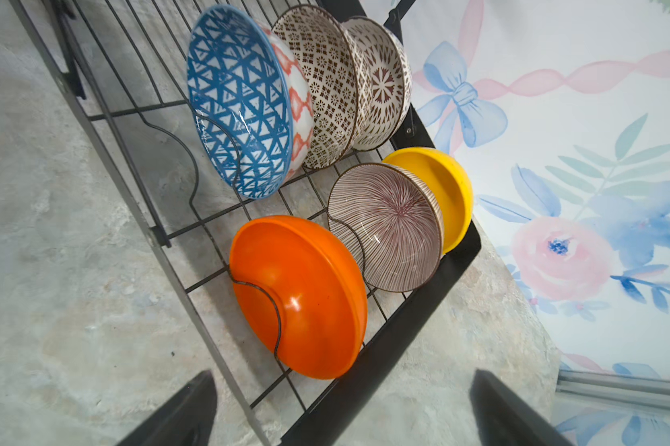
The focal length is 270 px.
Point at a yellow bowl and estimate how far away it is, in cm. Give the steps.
Position in the image: (436, 168)
Edges: (411, 147), (466, 230)
Size in the image = √((466 - 411)² + (230 - 147)²) = 100 px
Real size ≈ 9.3 cm
Distance from the camera = focal length × real size / size in the image = 270 × 9.3 / 100 = 25.1 cm
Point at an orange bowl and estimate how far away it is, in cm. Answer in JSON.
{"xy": [289, 255], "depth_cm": 18.8}
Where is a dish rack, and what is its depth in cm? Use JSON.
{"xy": [112, 41], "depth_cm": 22.4}
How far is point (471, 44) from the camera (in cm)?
34.3
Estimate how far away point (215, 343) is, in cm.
21.1
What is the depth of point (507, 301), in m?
0.439
